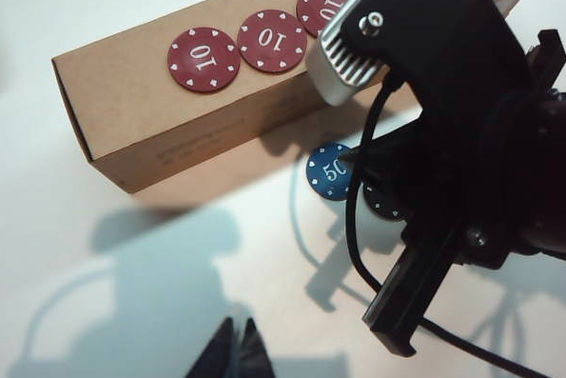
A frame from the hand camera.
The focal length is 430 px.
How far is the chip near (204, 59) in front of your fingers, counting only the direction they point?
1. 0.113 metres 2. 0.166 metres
2.
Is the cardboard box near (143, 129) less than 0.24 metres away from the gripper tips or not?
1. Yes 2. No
1.
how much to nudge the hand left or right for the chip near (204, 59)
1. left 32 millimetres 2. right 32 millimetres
1.
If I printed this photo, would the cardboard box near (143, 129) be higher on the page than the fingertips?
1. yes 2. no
1.
